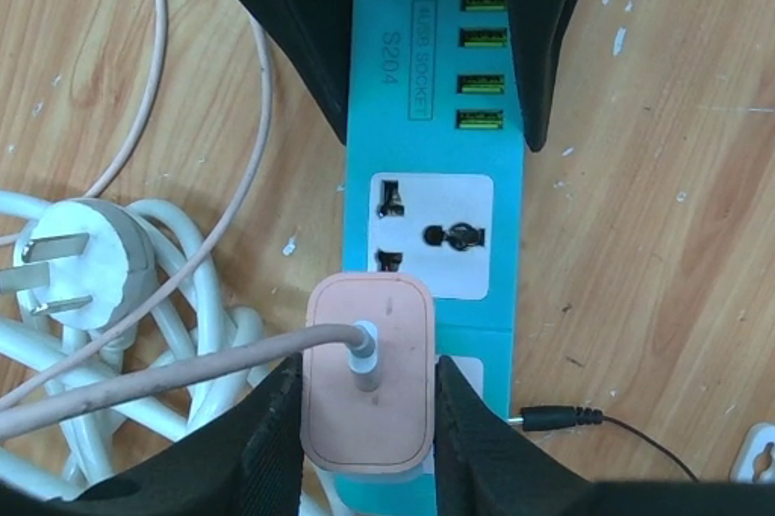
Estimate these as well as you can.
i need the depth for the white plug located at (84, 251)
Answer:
Approximately 17.1 centimeters.
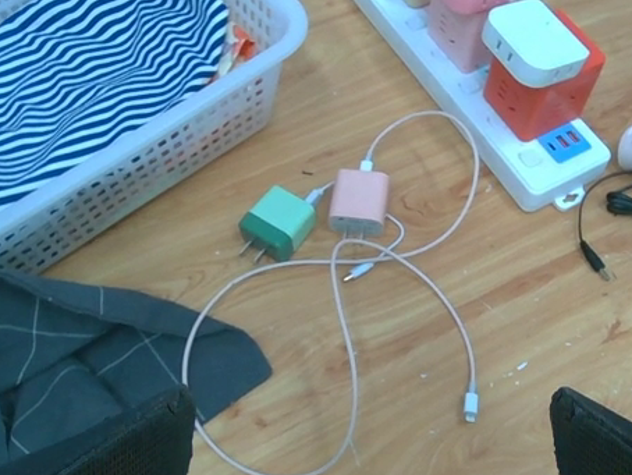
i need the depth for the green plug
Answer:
Approximately 44.3 centimeters.
